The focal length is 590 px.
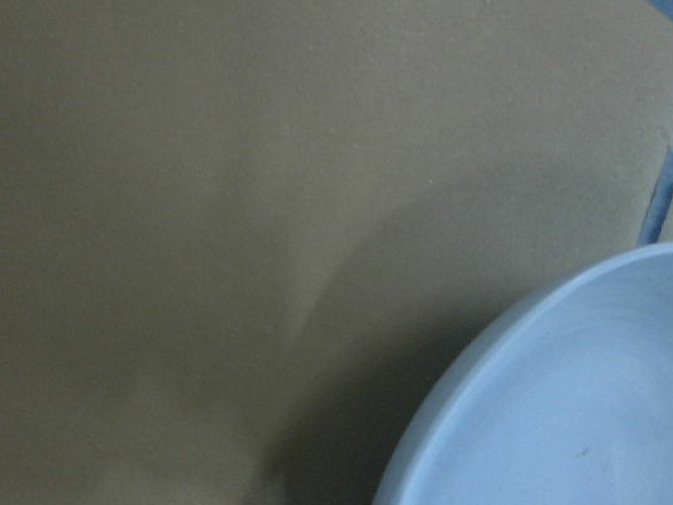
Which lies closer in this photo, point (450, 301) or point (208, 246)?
point (208, 246)

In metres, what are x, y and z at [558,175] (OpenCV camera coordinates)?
(0.075, -0.026, 0.202)

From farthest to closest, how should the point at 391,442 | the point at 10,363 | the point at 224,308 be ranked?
the point at 391,442, the point at 224,308, the point at 10,363

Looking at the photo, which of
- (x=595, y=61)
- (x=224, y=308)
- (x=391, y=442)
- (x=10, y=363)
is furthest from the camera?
(x=595, y=61)

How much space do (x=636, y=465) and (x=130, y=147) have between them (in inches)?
8.14

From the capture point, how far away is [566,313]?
19.1 cm

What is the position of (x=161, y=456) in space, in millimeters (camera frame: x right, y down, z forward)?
(-47, 54, 154)

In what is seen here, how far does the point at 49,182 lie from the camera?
5.53 inches

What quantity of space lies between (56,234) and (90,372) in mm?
36

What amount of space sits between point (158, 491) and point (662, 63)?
8.73 inches

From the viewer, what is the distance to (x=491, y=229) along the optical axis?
0.192 m

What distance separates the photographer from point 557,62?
0.199 meters

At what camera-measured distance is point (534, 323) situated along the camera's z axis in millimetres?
184

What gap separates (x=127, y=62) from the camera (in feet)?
0.478

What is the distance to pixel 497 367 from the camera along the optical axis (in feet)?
0.594

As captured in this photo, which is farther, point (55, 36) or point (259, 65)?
point (259, 65)

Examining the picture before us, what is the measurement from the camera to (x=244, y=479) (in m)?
0.164

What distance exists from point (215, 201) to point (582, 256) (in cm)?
13.0

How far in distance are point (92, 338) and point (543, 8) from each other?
17.1 cm

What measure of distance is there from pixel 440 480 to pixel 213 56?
0.455 ft

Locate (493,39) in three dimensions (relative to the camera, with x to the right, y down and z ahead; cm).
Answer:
(4.9, -6.7, 18.8)

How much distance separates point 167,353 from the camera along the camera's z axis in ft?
0.505
